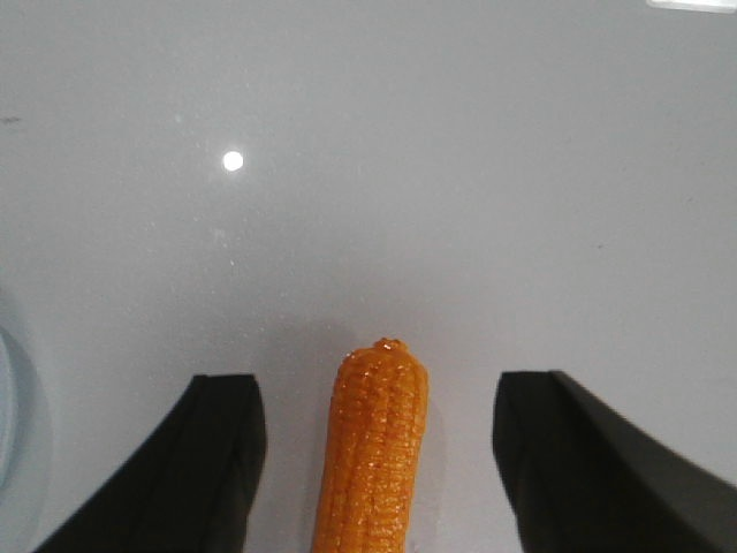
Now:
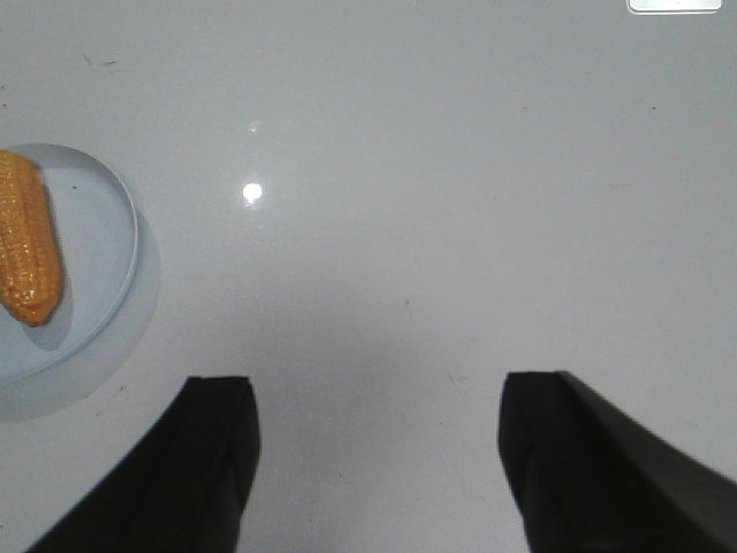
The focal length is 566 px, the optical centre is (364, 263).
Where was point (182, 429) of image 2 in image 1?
on the gripper
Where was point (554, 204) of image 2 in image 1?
[630, 403]
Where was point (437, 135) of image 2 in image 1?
[469, 276]
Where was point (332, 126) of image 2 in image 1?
[322, 247]
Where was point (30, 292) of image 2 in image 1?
out of view
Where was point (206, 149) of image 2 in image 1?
[138, 268]
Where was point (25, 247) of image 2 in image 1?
out of view
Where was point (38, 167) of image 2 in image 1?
out of view
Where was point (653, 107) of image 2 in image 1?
out of view
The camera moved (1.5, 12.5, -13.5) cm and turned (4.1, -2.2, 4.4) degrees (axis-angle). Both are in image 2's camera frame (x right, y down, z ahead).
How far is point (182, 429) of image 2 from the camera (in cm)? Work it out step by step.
Match in image 1: it moves with the camera, so can't triangulate
Depth: about 9.5 cm
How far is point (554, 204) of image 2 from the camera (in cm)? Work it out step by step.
Match in image 1: (630, 403)
Lens distortion: small
With the camera's turn undone = (630, 403) rotated by (-4.1, 2.2, -4.4) degrees = (675, 427)
Shift in y = 427 - 204 = 223 px
Pixels from centre = 427 - 263 = 164 px
Depth = (focal length * move down - pixels from centre * move ahead) / shift = (566 * 12.5 - 164 * (-13.5)) / 223 = (7075 - (-2214)) / 223 = 9289 / 223 = 41.7 cm
